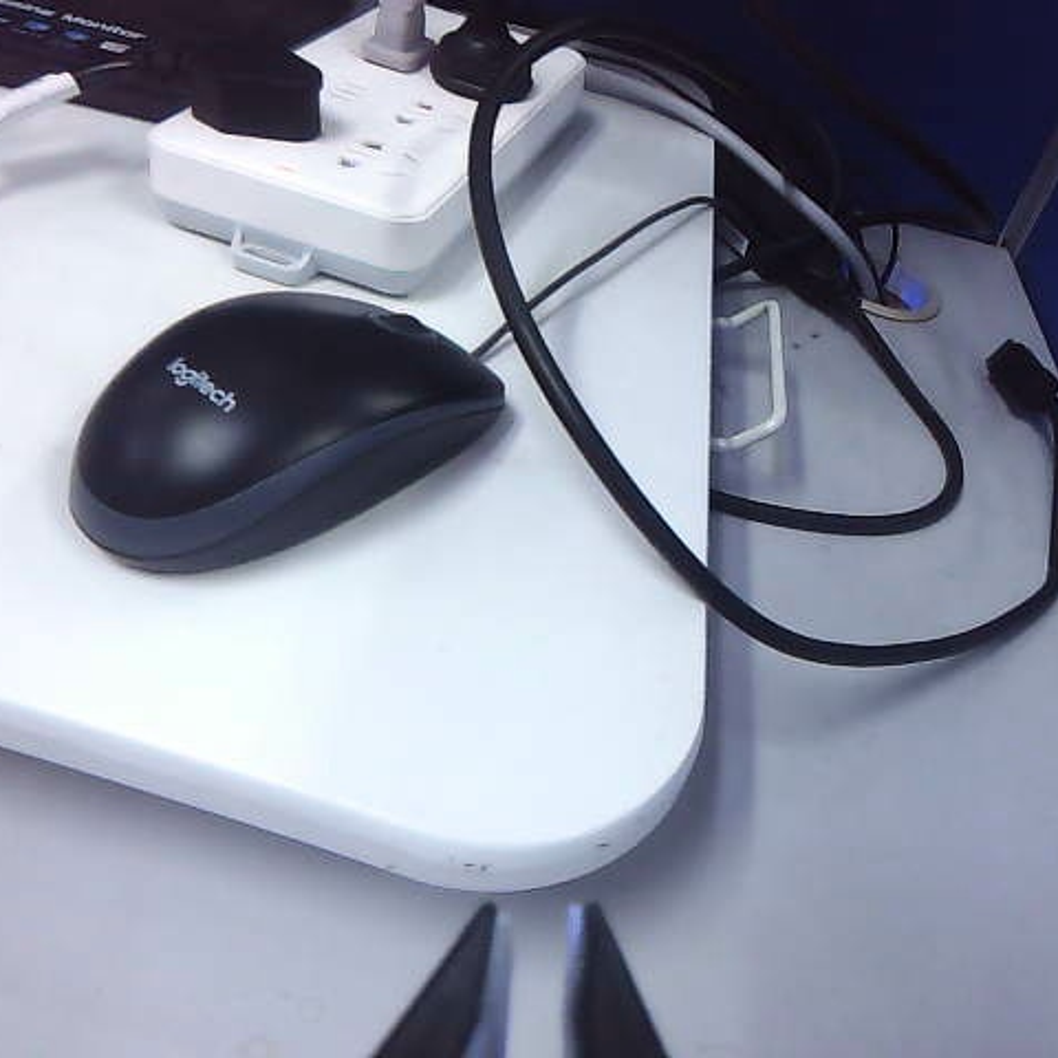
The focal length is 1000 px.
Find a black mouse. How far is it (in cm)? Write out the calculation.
Position in the image: (276, 430)
Edge pixels: (73, 515), (438, 333)
Apparent size = √((438 - 73)² + (515 - 333)²) = 408 px
Physical size ≈ 9.5 cm
Distance from the camera = focal length · physical size / apparent size = 1000 · 9.5 / 408 = 23.3 cm
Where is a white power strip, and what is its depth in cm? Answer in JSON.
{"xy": [364, 131], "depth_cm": 33.2}
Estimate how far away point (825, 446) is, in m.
0.42
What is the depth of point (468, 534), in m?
0.25
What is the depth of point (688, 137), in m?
0.46
